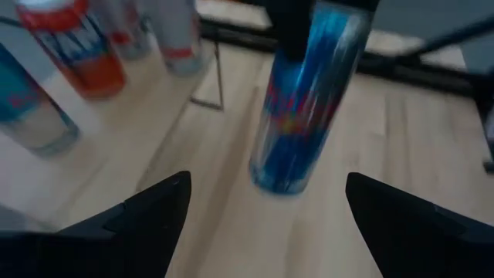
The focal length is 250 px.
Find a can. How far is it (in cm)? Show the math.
Location: (59, 20)
Endpoints: (48, 56), (100, 29)
Size in the image = sqrt((100 - 48)^2 + (56 - 29)^2) = 59 px
Actual size ≈ 5.9 cm
Depth = focal length * actual size / size in the image = 250 * 5.9 / 59 = 25.0 cm
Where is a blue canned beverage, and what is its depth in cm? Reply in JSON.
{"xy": [307, 83], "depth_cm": 15.0}
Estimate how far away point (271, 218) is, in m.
0.393
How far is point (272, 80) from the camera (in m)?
0.165
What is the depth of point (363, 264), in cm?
36.1
